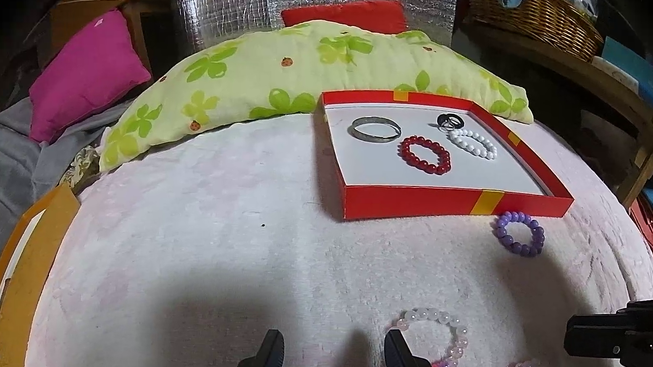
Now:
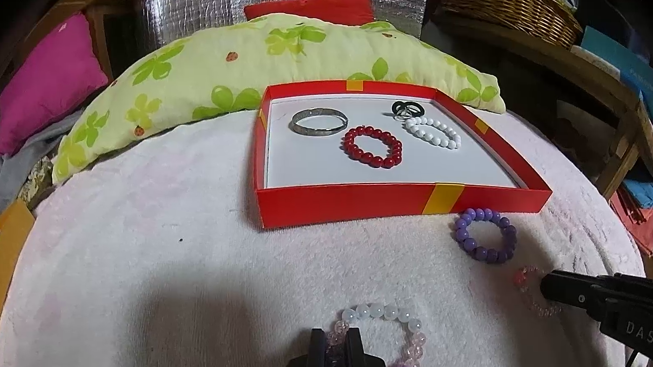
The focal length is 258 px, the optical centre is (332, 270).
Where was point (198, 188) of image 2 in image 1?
[273, 181]
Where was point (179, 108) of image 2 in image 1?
[237, 106]
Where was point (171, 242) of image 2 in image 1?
[254, 226]
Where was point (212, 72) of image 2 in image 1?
[269, 74]
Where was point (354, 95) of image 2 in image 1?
[401, 105]
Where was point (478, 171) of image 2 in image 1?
[514, 180]
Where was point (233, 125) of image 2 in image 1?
[293, 126]
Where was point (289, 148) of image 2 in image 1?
[353, 151]
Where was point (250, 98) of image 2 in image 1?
[306, 102]
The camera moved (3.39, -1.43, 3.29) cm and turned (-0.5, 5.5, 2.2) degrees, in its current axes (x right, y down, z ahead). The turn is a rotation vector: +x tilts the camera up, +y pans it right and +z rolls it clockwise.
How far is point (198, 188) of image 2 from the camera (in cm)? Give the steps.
Match in image 1: (273, 181)
Lens distortion: too large to triangulate
Estimated depth ≈ 19.7 cm
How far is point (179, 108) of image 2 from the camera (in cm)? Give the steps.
Match in image 1: (237, 106)
Lens distortion: too large to triangulate
Estimated depth ≈ 26.4 cm
